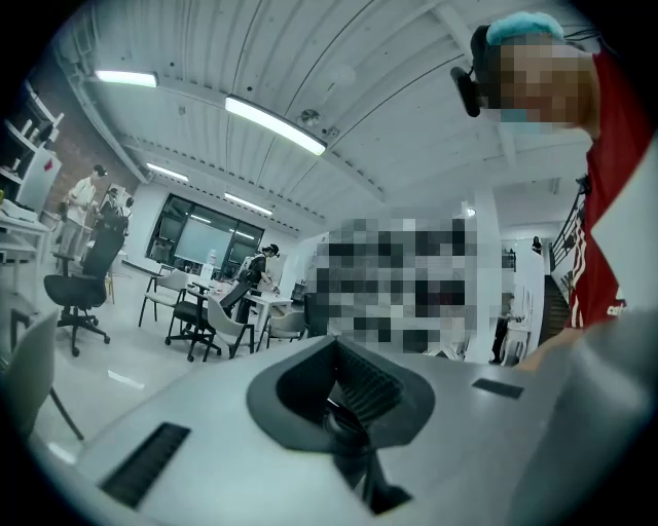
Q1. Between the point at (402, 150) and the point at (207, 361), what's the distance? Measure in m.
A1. It comes to 3.32 metres.

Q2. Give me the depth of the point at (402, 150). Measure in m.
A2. That's 1.61 metres.

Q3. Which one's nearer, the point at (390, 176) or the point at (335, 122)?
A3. Should be the point at (335, 122).

